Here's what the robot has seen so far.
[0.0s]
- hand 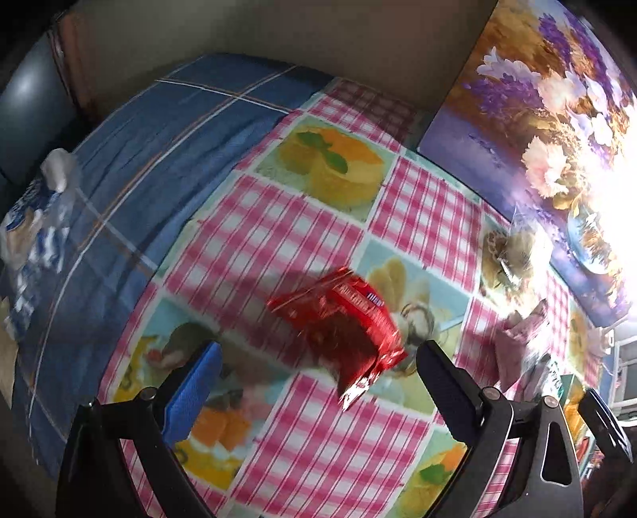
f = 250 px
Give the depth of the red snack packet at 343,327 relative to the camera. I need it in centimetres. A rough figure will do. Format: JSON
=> {"answer_cm": 14}
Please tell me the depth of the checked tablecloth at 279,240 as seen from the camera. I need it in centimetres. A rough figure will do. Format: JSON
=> {"answer_cm": 19}
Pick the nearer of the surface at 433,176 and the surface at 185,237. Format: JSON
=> {"answer": "surface at 185,237"}
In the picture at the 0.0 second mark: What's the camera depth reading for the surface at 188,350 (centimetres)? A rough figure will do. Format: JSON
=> {"answer_cm": 15}
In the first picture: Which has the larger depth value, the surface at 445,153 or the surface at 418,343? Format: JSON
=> {"answer": "surface at 445,153"}
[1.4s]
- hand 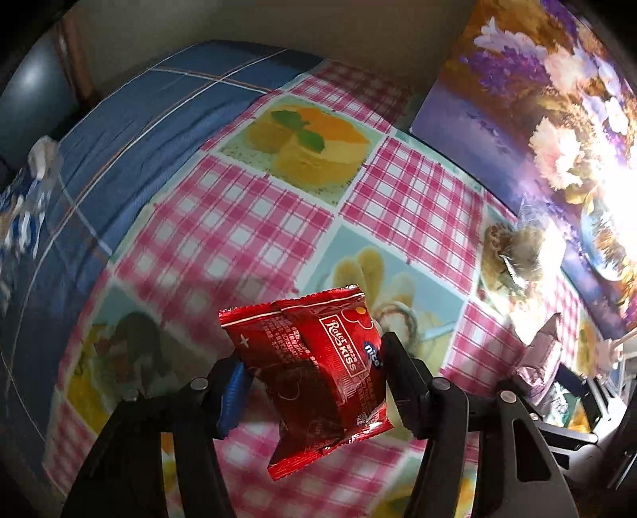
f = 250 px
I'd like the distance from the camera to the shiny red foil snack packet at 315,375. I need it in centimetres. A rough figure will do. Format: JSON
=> {"answer_cm": 8}
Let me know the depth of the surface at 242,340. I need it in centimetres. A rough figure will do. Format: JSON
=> {"answer_cm": 9}
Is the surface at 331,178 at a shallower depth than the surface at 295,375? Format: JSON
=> {"answer": false}
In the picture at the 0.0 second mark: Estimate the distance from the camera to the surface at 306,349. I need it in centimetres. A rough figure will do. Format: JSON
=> {"answer_cm": 17}
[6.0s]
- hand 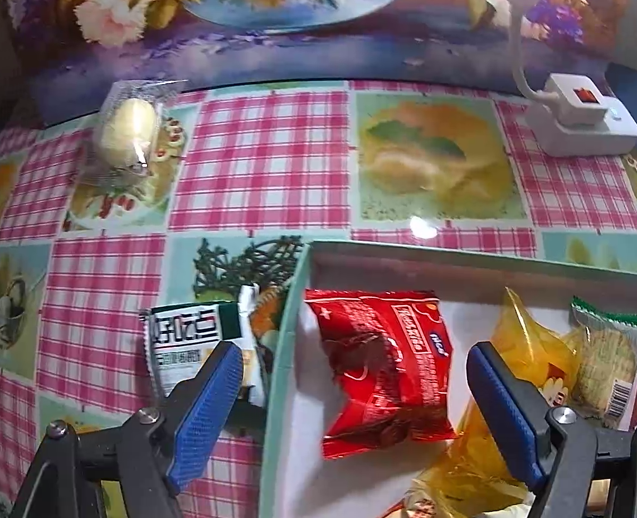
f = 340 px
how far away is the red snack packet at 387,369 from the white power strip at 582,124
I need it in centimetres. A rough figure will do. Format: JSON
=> {"answer_cm": 23}
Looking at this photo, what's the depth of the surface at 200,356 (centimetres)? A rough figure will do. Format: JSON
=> {"answer_cm": 16}
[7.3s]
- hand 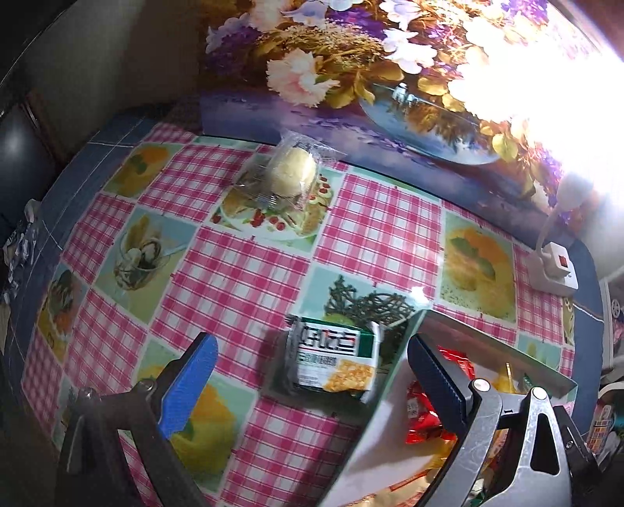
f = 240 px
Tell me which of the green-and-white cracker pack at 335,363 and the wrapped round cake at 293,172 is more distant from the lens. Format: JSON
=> {"answer": "wrapped round cake"}
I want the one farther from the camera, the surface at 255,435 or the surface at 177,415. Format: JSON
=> {"answer": "surface at 255,435"}
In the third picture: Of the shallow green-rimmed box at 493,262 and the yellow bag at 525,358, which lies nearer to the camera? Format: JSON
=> {"answer": "yellow bag"}
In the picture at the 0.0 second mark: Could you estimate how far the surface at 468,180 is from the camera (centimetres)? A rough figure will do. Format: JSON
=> {"answer_cm": 25}
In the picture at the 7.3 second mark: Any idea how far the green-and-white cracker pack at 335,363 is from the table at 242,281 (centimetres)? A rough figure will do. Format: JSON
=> {"answer_cm": 11}
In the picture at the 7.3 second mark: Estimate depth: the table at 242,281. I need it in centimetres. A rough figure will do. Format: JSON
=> {"answer_cm": 21}
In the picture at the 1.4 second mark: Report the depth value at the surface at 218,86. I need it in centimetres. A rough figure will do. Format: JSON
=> {"answer_cm": 21}
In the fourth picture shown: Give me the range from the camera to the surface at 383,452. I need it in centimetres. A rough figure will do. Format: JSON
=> {"answer_cm": 15}
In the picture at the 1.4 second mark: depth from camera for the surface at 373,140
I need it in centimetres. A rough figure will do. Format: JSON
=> {"answer_cm": 21}
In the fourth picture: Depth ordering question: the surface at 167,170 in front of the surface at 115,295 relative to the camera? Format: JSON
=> {"answer": false}
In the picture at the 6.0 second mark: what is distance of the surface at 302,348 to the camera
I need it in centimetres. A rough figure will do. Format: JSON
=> {"answer_cm": 18}
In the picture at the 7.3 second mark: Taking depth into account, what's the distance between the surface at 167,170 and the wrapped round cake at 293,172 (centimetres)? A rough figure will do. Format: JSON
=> {"answer_cm": 20}
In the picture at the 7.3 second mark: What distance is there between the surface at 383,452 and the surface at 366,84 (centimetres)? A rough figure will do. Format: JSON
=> {"answer_cm": 35}
